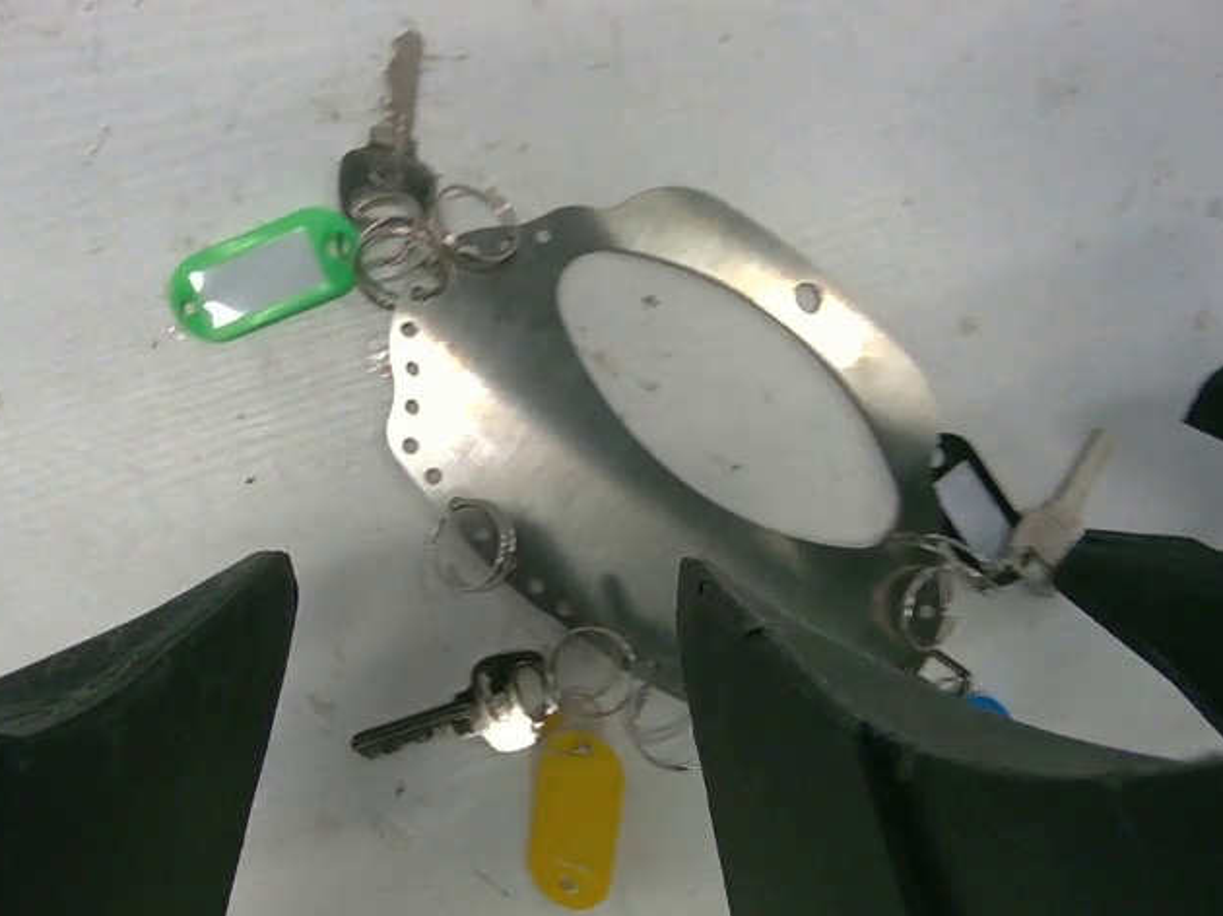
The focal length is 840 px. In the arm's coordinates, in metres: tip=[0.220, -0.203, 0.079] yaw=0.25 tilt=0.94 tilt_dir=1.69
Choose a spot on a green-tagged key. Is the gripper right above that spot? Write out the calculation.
Green-tagged key: pixel (257, 280)
Where the gripper would land: (450, 552)
Gap right in the picture ≈ -0.048 m
Gap up in the picture ≈ 0.067 m
Picture right, in the arm's axes = (cos(yaw), sin(yaw)) = (cos(0.25), sin(0.25)) = (0.969, 0.247)
Picture up, in the arm's axes = (-sin(yaw), cos(yaw)) = (-0.247, 0.969)
Move = gap right × picture right + gap up × picture up = -0.048 × (0.969, 0.247) + 0.067 × (-0.247, 0.969) = (-0.063, 0.053) m
Target = tip + move = (0.220, -0.203) + (-0.063, 0.053) = (0.157, -0.150) m
Length of the move = √((-0.063)² + 0.053²) = 0.082 m
Lined up (within 0.02 m)? 0.082 ≥ 0.02, so no
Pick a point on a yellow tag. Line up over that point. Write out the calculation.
Yellow tag: pixel (569, 835)
Where the gripper would land: (450, 552)
Gap right in the picture ≈ 0.031 m
Gap up in the picture ≈ -0.072 m
Picture right, in the arm's axes = (cos(yaw), sin(yaw)) = (cos(0.25), sin(0.25)) = (0.969, 0.247)
Picture up, in the arm's axes = (-sin(yaw), cos(yaw)) = (-0.247, 0.969)
Move = gap right × picture right + gap up × picture up = 0.031 × (0.969, 0.247) + (-0.072) × (-0.247, 0.969) = (0.048, -0.062) m
Target = tip + move = (0.220, -0.203) + (0.048, -0.062) = (0.268, -0.265) m
Length of the move = √(0.048² + (-0.062)²) = 0.078 m
Lined up already (within 0.02 m)? 0.078 ≥ 0.02, so no
